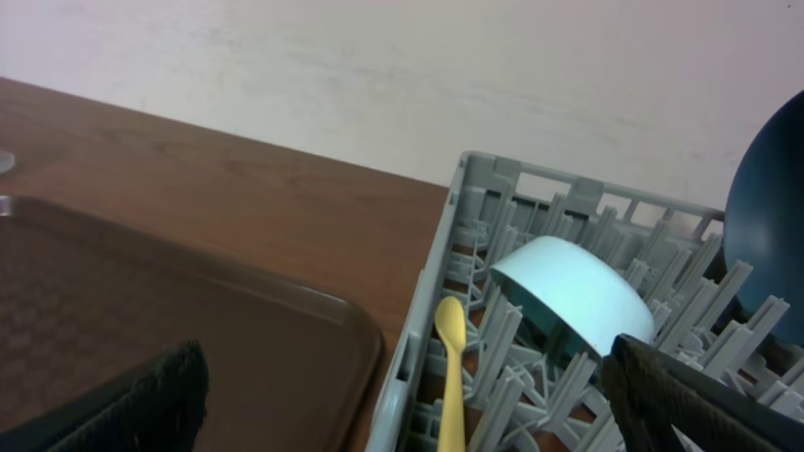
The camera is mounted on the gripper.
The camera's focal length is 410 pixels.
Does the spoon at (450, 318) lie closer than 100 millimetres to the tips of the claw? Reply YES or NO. NO
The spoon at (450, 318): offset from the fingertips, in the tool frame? 40 millimetres to the right, 133 millimetres down, 194 millimetres forward
